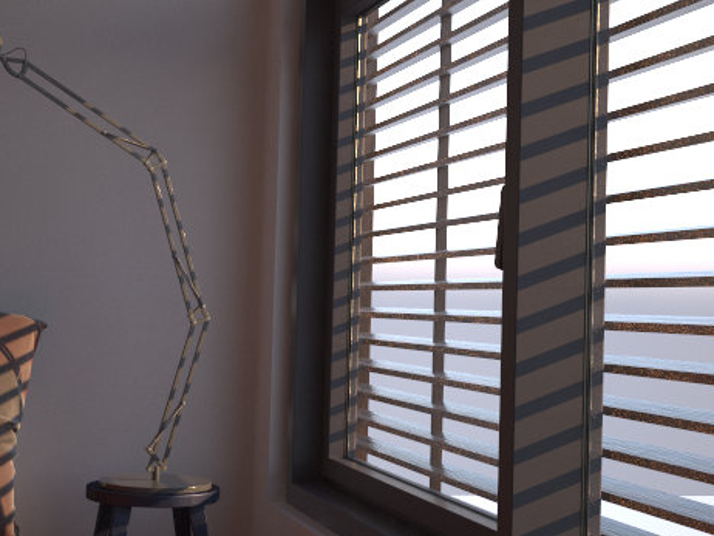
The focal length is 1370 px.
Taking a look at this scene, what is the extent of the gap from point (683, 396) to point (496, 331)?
70 centimetres

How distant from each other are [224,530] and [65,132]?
47.4 inches

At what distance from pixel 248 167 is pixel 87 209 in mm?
474

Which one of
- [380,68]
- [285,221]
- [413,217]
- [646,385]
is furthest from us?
[285,221]

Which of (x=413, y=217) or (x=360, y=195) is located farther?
(x=360, y=195)

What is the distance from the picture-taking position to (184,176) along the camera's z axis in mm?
3844

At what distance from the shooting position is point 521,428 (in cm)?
225

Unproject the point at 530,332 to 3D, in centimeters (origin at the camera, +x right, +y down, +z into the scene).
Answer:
(28, 11, 226)

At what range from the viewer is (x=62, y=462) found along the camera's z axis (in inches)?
147

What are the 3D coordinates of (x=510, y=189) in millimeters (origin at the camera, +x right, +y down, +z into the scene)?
(254, -131, 2294)

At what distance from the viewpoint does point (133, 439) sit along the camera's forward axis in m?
3.79

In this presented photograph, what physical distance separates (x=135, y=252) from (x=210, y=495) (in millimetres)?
802

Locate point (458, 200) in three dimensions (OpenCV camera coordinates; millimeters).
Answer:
(210, -143, 2884)

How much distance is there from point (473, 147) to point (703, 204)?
0.90 m

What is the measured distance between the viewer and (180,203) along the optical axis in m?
3.84

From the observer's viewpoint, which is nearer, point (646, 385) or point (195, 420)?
point (646, 385)

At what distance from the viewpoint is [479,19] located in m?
2.80

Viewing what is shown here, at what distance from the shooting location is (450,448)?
2877 millimetres

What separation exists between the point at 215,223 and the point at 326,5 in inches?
27.0

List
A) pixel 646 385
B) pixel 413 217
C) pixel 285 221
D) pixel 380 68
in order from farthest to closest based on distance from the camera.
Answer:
pixel 285 221
pixel 380 68
pixel 413 217
pixel 646 385

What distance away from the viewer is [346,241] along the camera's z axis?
3.64 meters

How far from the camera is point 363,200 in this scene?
354 centimetres

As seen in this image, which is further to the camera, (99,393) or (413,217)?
(99,393)
